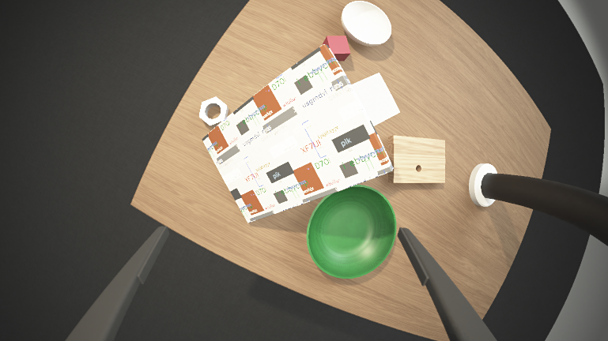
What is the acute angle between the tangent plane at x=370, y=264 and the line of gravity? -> 35°.
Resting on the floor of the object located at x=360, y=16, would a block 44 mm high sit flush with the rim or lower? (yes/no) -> No.
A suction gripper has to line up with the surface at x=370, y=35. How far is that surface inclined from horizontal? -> 1°.
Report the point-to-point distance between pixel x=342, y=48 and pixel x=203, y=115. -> 237 mm.
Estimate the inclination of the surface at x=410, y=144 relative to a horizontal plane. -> 0°.
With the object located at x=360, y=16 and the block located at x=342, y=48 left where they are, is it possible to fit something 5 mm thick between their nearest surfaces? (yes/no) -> Yes.
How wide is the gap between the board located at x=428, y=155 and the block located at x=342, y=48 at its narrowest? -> 147 mm.
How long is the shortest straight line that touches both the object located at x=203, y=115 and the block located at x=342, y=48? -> 176 mm.
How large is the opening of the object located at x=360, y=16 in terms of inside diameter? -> 88 mm.
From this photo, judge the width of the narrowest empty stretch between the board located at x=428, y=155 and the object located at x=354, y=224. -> 35 mm.
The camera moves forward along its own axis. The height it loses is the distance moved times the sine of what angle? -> 80°.
